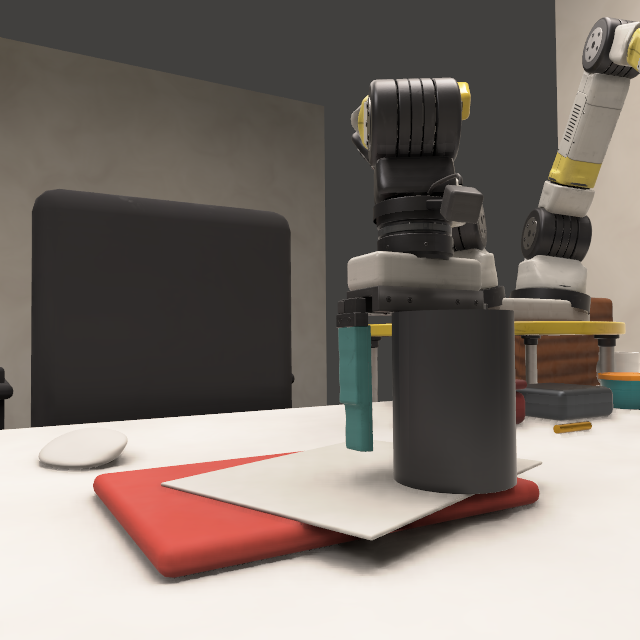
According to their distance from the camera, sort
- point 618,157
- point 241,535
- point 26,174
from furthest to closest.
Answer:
point 26,174 > point 618,157 > point 241,535

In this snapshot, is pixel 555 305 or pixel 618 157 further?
pixel 618 157

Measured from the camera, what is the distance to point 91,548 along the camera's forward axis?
38.1cm

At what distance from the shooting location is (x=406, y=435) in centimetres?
44.8

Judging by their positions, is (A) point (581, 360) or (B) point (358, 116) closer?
(B) point (358, 116)

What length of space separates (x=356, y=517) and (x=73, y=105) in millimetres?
5893

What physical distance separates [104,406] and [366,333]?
73.6 centimetres

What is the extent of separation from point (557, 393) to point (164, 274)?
708mm

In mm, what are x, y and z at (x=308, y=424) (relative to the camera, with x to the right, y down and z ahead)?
(-17, 158, 916)

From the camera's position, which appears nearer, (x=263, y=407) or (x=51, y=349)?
(x=51, y=349)

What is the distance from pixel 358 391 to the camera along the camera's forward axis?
18.24 inches

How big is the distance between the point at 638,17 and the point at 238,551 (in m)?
3.585

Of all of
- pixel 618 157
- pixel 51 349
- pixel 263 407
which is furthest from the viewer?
pixel 618 157

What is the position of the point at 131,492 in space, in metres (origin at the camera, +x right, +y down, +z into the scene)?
(-0.140, 0.128, 0.449)

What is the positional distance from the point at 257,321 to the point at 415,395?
0.797 m

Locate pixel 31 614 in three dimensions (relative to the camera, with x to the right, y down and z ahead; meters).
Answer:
(-0.138, 0.141, 0.290)

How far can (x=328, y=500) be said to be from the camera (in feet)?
1.350

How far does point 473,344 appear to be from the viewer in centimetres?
42.8

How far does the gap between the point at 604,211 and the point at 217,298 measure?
2717 mm

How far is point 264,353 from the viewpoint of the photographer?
1.217 meters

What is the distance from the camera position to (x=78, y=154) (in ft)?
17.833

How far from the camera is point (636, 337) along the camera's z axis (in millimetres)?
3054

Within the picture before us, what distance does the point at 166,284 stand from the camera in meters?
1.122
